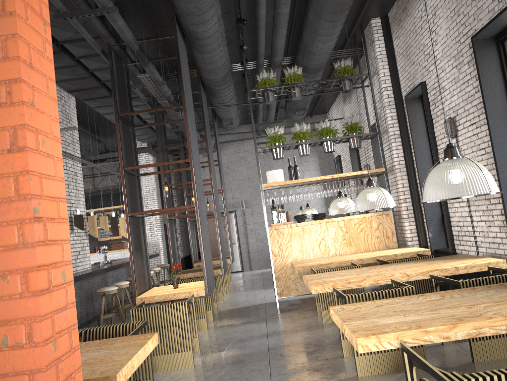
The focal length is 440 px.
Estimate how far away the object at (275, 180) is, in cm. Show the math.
Edges: (267, 181), (284, 179)
Actual size ~ 33.0 cm
Size in pixels = sqrt((284 - 267)**2 + (181 - 179)**2) = 17 px
Depth = focal length * actual size / size in pixels = 440 * 33.0 / 17 = 854.1 cm
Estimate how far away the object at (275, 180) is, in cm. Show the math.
Edges: (267, 180), (284, 179)
Actual size ~ 32.8 cm
Size in pixels = sqrt((284 - 267)**2 + (180 - 179)**2) = 17 px
Depth = focal length * actual size / size in pixels = 440 * 32.8 / 17 = 848.9 cm
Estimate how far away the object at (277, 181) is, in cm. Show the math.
Edges: (267, 181), (284, 179)
Actual size ~ 32.4 cm
Size in pixels = sqrt((284 - 267)**2 + (181 - 179)**2) = 17 px
Depth = focal length * actual size / size in pixels = 440 * 32.4 / 17 = 838.6 cm
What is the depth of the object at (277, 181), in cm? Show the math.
Edges: (267, 182), (284, 180)
Actual size ~ 32.4 cm
Size in pixels = sqrt((284 - 267)**2 + (182 - 180)**2) = 17 px
Depth = focal length * actual size / size in pixels = 440 * 32.4 / 17 = 838.6 cm
